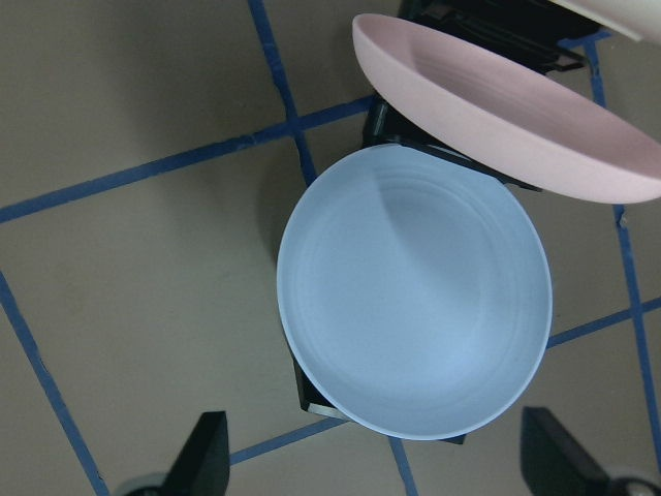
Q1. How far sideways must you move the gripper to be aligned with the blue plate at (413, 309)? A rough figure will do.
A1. Right 5 cm.

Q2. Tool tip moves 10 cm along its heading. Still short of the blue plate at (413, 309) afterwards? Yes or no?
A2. Yes.

